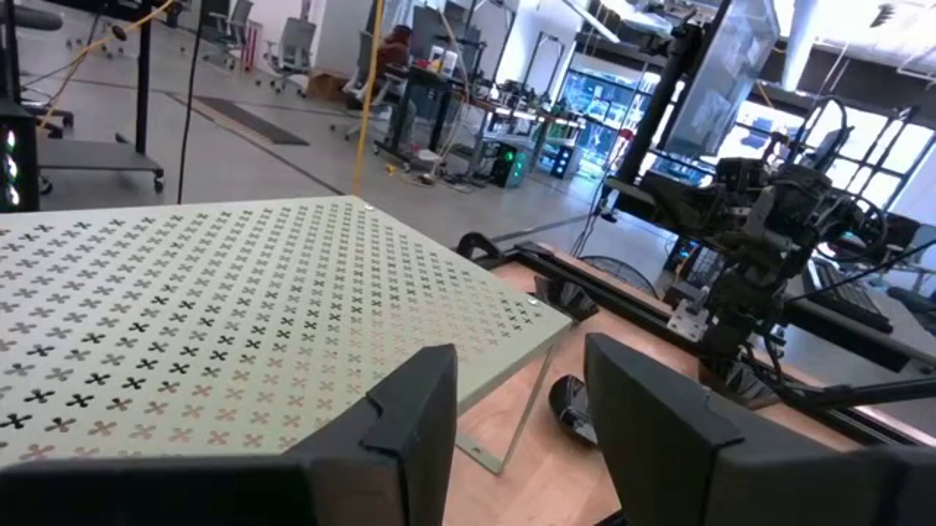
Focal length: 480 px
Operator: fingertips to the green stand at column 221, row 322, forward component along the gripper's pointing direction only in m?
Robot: About 0.090 meters, forward only.
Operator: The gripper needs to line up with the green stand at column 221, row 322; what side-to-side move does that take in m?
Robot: Approximately 0.121 meters to the left.
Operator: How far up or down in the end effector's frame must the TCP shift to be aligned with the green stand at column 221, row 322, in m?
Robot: The gripper should go 0.038 meters down.
